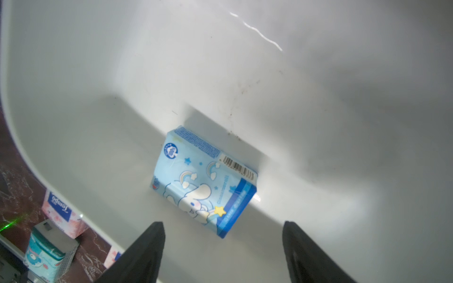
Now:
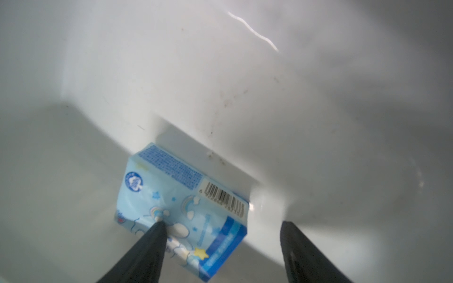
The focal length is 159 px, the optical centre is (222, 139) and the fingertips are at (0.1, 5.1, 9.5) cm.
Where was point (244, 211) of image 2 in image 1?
[253, 177]
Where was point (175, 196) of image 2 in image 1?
[201, 161]
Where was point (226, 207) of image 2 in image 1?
[240, 172]
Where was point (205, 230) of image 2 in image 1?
[224, 188]
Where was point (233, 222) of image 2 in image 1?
[246, 182]
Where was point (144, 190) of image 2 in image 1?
[178, 157]
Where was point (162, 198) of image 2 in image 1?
[192, 163]
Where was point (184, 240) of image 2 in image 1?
[206, 201]
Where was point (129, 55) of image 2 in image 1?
[169, 56]
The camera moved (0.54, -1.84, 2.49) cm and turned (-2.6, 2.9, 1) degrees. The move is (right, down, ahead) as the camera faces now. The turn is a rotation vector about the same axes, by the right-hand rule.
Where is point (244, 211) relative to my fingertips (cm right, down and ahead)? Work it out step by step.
Same point in image 1: (253, 177)
Lens distortion: small
Corrected for the turn = (253, 177) rotated by (2.6, -2.9, -1) degrees = (245, 169)
Shift in y = 169 − 211 = -42 px
Pixels from centre = 169 − 139 = 30 px
Depth = (focal length × move down − pixels from centre × move ahead) / shift = (159 × (-1.84) − 30 × 2.49) / (-42) = (-292.56 − 74.7) / (-42) = -367.26 / (-42) = 8.7 cm
Right of the camera ≈ 1.2 cm
Down from the camera ≈ 3.7 cm
From the fingertips = (right, down, depth) − fingertips = (1.2, 3.7, 8.7) − (0.1, 5.1, 9.5) = (1.1, -1.4, -0.8) cm
Is that point where the fingertips would close? maybe
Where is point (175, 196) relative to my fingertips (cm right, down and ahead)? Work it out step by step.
Same point in image 1: (201, 161)
Lens distortion: small
Corrected for the turn = (201, 161) rotated by (2.6, -2.9, -1) degrees = (193, 154)
Shift in y = 154 − 196 = -42 px
Pixels from centre = 154 − 139 = 15 px
Depth = (focal length × move down − pixels from centre × move ahead) / shift = (159 × (-1.84) − 15 × 2.49) / (-42) = (-292.56 − 37.35) / (-42) = -329.91 / (-42) = 7.9 cm
Right of the camera ≈ -2.3 cm
Down from the camera ≈ 2.6 cm
From the fingertips = (right, down, depth) − fingertips = (-2.3, 2.6, 7.9) − (0.1, 5.1, 9.5) = (-2.4, -2.5, -1.6) cm
Is that point where the fingertips would close? no
